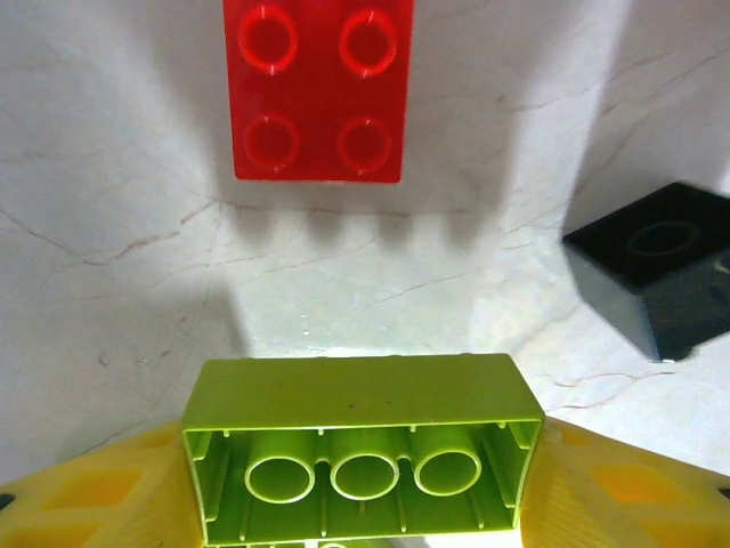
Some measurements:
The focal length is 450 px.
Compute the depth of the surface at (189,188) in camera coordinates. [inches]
About 4.0 in.
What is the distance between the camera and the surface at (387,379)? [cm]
About 8.5 cm.
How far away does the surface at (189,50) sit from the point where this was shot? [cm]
About 9.1 cm.
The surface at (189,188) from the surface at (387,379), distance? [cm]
About 6.1 cm.
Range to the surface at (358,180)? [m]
About 0.084 m.
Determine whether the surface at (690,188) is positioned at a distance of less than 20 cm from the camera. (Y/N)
Y.
